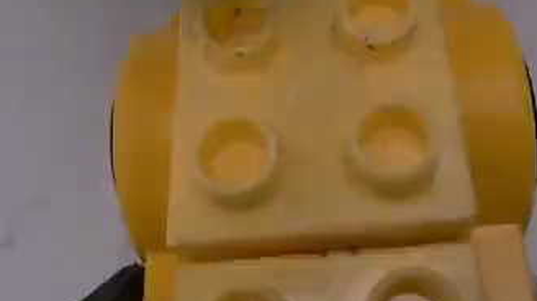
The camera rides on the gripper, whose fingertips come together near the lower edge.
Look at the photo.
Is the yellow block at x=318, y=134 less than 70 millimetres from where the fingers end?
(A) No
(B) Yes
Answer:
B
